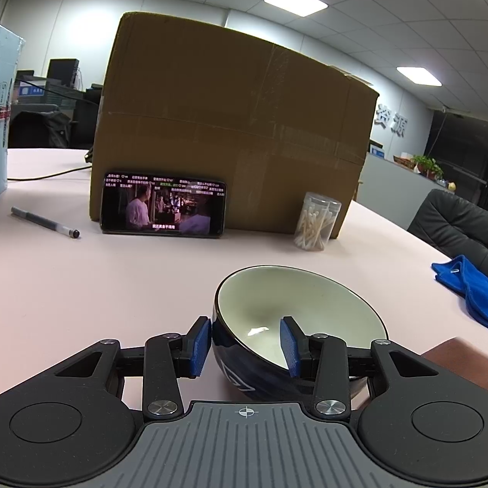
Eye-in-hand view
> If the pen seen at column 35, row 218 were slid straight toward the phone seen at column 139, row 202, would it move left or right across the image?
right
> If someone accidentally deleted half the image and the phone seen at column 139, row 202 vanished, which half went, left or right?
left
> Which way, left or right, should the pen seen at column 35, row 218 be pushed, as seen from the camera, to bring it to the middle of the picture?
right
